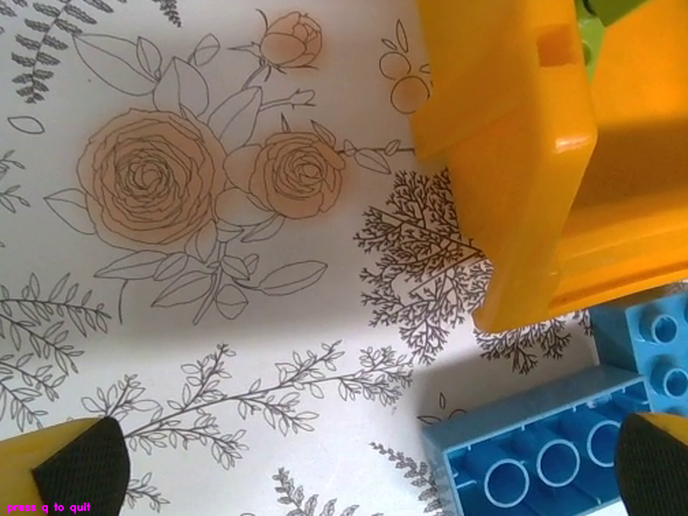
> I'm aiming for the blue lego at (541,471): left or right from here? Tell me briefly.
Right, that's it.
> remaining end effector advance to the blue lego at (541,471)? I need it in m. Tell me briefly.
Something like 0.034 m.
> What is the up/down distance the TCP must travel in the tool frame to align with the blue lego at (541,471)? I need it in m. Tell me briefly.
Looks like 0.047 m down.
